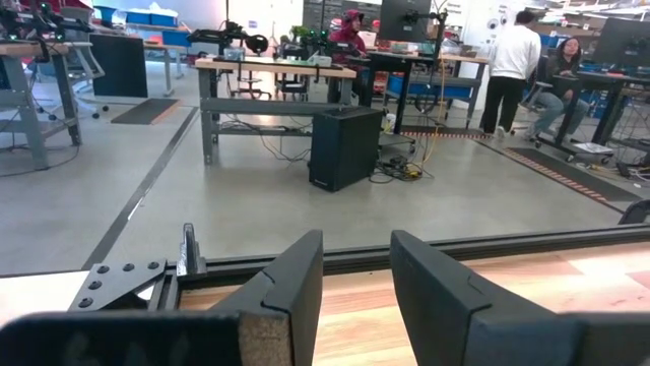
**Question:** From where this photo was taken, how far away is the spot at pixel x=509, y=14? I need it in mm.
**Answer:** about 4969 mm

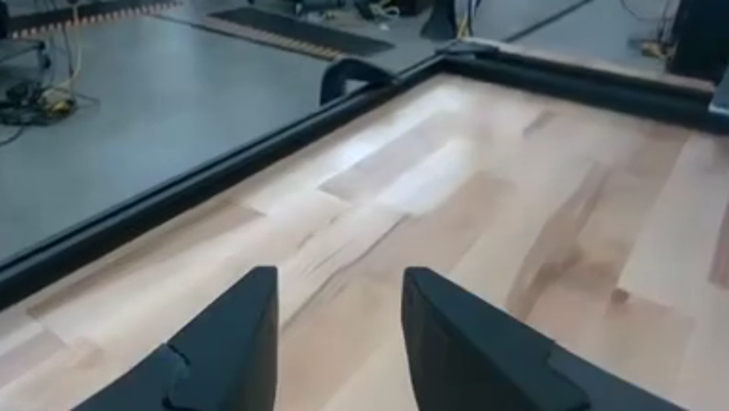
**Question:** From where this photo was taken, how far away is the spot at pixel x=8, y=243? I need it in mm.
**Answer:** about 1767 mm

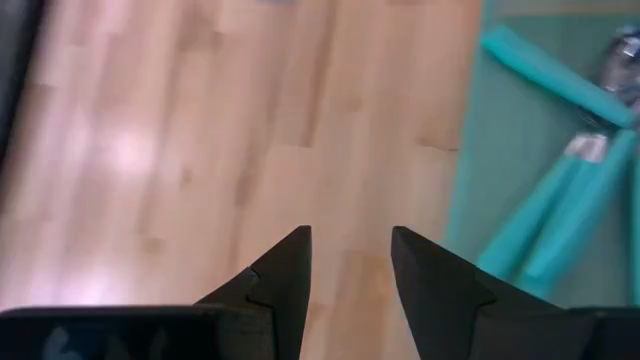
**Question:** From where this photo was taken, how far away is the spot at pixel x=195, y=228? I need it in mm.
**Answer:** about 312 mm

